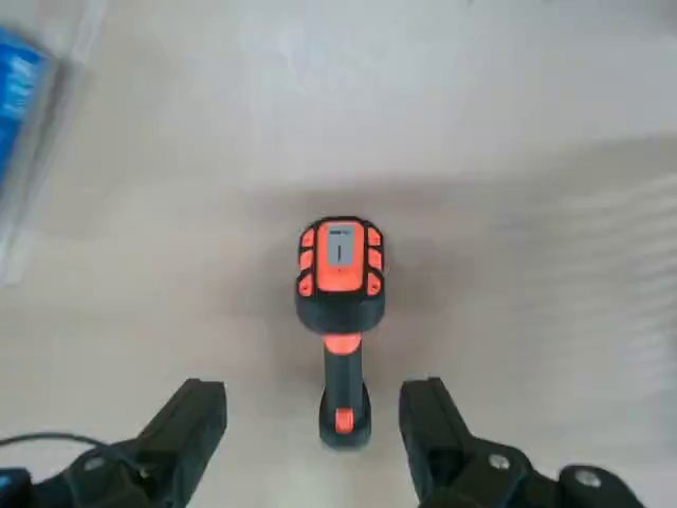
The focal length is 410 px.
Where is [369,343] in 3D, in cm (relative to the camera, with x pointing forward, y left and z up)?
(40.7, -2.8, -8.4)

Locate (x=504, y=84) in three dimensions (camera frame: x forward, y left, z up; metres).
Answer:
(0.328, -0.131, 0.141)

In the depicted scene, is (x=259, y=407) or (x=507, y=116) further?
(x=259, y=407)

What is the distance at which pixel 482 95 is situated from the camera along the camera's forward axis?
0.331 m

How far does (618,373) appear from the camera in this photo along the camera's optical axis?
41.1 cm

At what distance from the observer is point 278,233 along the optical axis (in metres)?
0.372

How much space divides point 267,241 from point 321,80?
0.146m

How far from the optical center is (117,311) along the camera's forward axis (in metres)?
0.402

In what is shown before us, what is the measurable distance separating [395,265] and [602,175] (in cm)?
19.4

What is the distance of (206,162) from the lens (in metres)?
0.353

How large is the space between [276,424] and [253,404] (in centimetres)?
3.5

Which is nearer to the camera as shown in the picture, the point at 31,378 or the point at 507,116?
the point at 507,116

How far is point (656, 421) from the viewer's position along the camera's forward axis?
0.429 meters

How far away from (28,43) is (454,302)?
0.421m

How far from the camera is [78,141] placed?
0.350 meters

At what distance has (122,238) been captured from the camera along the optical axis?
377 mm

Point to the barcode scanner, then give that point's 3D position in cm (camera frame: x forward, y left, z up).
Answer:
[341, 316], at (29.9, 0.0, -4.3)

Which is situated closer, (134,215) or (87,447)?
(134,215)
